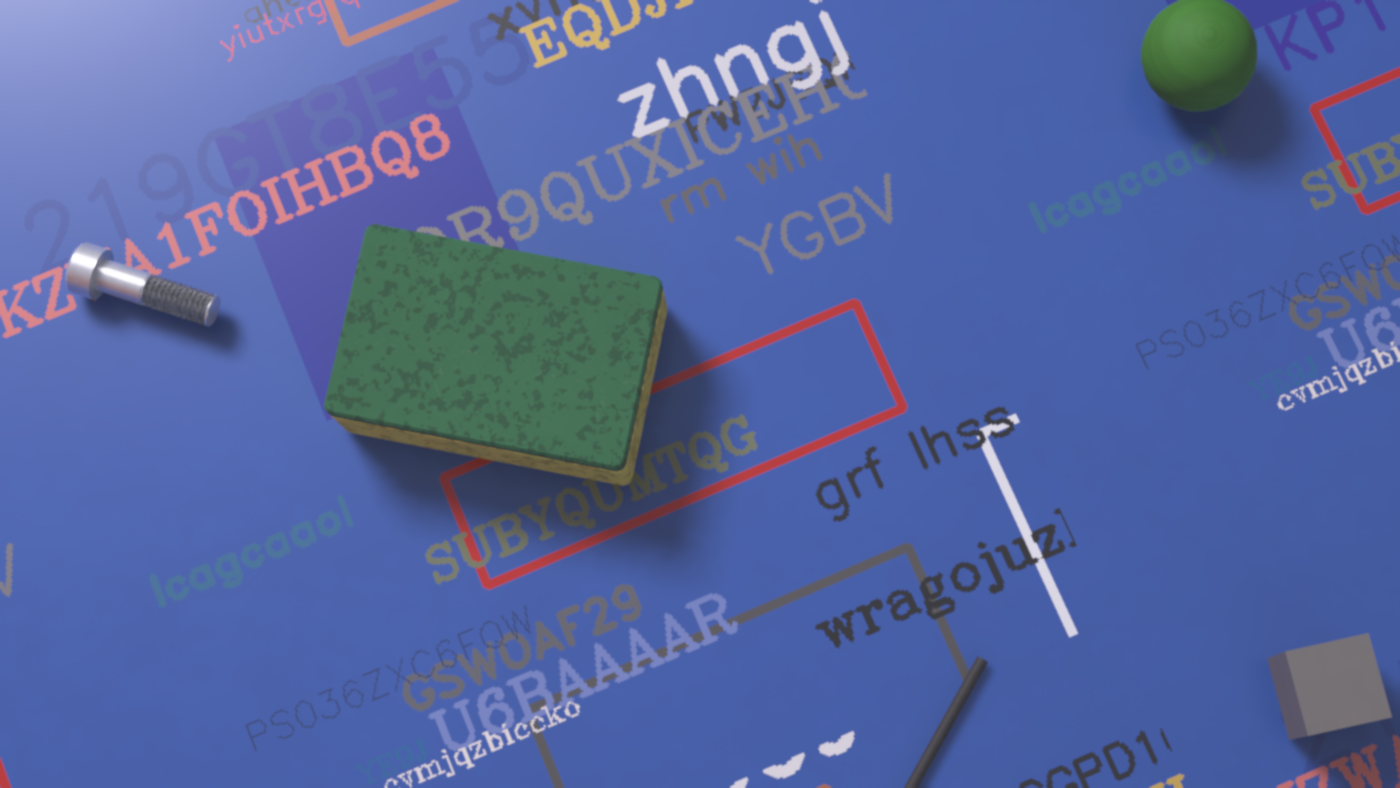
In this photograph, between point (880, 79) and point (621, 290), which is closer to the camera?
point (621, 290)

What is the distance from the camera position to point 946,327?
788 mm

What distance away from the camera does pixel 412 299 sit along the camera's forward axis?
2.490 ft

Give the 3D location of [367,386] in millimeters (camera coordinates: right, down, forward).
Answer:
(-112, -3, 754)

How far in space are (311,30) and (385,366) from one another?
14.3 cm

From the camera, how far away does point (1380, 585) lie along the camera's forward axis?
76.5cm

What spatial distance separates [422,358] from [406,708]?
0.121 meters

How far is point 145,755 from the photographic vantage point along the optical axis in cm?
76.9

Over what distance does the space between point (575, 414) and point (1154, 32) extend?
0.240 m

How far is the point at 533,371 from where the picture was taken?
0.753 meters

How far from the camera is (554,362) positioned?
75.3 centimetres

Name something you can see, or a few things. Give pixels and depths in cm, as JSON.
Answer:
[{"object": "sponge", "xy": [497, 354], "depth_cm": 75.4}, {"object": "block", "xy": [1329, 686], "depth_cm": 73.2}]

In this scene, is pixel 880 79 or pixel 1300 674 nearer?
pixel 1300 674

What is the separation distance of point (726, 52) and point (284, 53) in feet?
0.528

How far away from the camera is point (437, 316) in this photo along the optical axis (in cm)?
75.8

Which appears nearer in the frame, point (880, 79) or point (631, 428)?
point (631, 428)

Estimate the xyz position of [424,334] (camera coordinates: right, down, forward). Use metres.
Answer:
(-0.093, -0.020, 0.756)

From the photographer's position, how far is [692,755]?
2.501ft
